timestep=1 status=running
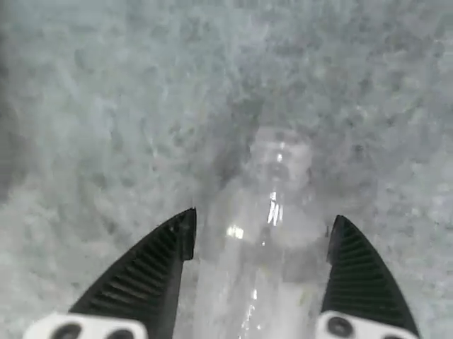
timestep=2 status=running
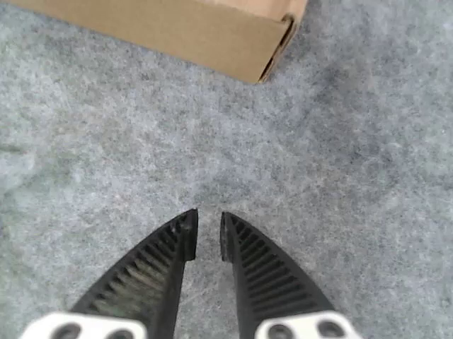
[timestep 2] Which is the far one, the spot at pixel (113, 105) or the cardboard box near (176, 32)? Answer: the spot at pixel (113, 105)
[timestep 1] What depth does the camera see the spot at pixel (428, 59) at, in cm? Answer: 12 cm
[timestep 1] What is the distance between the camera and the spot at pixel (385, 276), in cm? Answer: 9 cm
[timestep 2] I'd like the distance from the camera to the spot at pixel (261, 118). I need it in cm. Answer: 17 cm
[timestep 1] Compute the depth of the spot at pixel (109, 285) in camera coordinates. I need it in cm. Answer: 9 cm
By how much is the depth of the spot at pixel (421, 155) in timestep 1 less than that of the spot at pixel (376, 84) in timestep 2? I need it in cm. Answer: 5 cm
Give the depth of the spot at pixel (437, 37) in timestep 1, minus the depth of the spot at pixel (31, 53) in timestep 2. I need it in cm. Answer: -5 cm
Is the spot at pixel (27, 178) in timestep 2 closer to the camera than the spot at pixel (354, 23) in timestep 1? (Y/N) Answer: N
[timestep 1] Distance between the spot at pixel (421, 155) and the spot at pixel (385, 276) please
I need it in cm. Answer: 6 cm
